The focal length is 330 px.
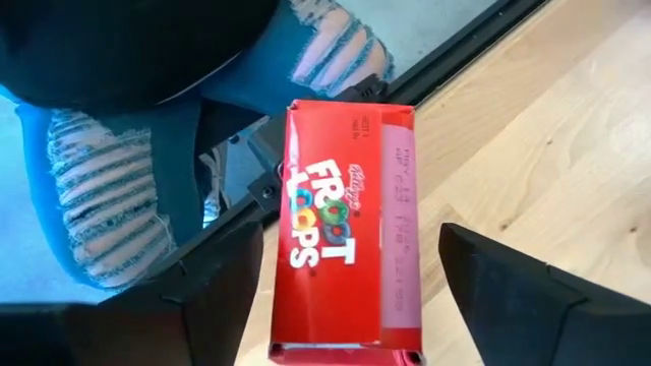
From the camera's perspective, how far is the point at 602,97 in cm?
23.2

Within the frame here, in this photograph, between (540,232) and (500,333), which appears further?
(540,232)

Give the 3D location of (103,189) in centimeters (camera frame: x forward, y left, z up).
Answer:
(40.7, 27.3, -1.0)

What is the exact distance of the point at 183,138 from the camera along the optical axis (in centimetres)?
50.6

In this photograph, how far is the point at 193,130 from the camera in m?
0.531

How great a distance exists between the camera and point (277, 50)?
0.504m

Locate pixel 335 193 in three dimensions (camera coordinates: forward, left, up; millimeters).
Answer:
(88, -3, -3)

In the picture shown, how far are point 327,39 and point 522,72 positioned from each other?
31.6 cm

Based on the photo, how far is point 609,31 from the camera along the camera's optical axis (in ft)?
0.817

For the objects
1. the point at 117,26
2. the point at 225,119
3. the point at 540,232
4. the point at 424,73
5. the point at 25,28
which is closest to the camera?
the point at 540,232

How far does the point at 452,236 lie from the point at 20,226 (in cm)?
140.6

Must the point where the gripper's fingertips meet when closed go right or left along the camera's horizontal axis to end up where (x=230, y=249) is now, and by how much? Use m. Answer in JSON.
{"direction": "left", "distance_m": 0.034}

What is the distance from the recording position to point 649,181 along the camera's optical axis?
0.689 feet

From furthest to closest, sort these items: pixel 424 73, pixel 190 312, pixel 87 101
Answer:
pixel 87 101
pixel 424 73
pixel 190 312

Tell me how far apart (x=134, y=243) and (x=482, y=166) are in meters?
0.398

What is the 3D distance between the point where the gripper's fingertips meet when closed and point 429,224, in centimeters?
11.8

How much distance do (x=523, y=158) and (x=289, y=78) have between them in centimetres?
37.8

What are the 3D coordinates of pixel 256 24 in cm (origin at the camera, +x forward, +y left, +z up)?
(49.0, 9.9, 23.3)

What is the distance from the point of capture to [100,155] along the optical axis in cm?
41.8

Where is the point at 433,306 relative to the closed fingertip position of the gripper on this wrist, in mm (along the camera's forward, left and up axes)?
(86, -55, -56)

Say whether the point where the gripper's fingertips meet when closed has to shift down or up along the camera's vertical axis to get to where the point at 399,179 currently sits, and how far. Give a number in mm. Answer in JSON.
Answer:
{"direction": "up", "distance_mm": 19}

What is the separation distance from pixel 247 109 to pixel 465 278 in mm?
581

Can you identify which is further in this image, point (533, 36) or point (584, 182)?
point (533, 36)

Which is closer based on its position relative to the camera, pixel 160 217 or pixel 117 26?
pixel 117 26

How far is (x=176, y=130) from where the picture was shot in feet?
1.638

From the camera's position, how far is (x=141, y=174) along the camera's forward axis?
17.16 inches

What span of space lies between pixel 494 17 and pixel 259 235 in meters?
0.264
